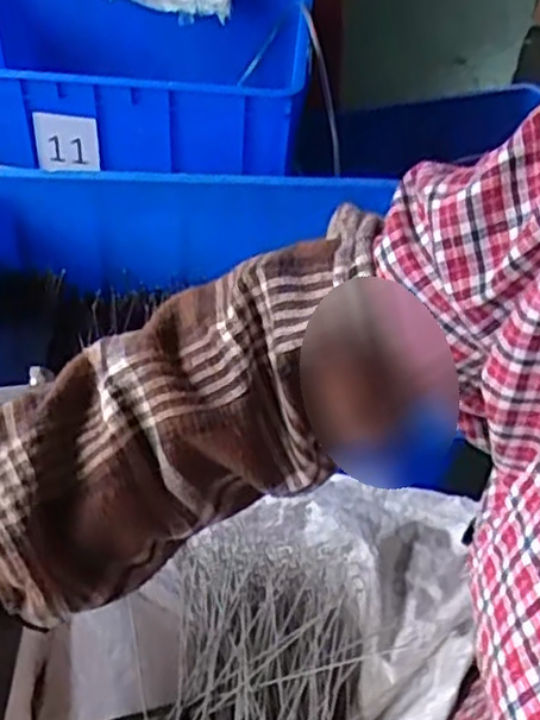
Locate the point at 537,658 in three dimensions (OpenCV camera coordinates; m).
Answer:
(0.092, 0.104, 0.292)

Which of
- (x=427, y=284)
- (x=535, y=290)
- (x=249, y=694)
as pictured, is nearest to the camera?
(x=535, y=290)

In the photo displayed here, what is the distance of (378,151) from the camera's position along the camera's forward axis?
1668mm

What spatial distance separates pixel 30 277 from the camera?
3.519ft

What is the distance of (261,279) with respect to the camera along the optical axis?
1.374 ft

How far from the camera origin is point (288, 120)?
1200mm

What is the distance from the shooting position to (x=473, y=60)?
2.328 metres

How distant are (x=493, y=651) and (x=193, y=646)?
0.258m

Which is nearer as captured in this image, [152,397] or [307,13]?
[152,397]

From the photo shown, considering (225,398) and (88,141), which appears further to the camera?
(88,141)

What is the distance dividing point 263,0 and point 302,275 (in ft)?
3.938

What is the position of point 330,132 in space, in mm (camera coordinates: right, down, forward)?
(97, -374, 1385)

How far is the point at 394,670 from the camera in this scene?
534 millimetres

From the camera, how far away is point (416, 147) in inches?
67.83

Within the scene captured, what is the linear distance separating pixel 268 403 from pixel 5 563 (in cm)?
15.6

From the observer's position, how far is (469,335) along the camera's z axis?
364 millimetres

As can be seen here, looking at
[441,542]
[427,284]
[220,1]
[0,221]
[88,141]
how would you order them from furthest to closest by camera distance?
[220,1]
[88,141]
[0,221]
[441,542]
[427,284]

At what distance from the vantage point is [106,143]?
1.257 m

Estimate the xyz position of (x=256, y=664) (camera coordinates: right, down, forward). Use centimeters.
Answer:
(-0.9, 18.9, 50.6)

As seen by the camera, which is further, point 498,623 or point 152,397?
point 152,397

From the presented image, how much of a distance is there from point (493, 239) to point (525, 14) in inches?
93.36

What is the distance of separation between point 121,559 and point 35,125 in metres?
0.947

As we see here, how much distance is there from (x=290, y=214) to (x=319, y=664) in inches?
27.60
